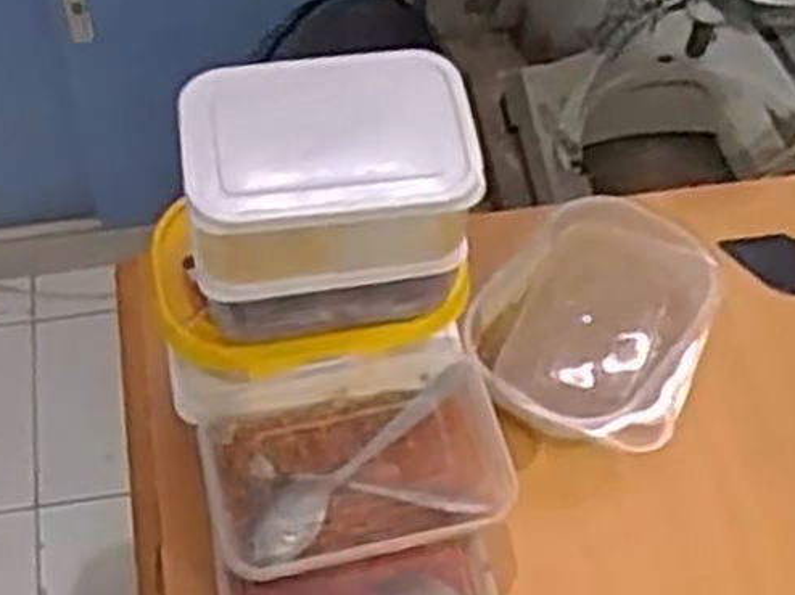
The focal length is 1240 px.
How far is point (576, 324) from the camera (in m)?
0.845
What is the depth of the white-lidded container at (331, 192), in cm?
68.7
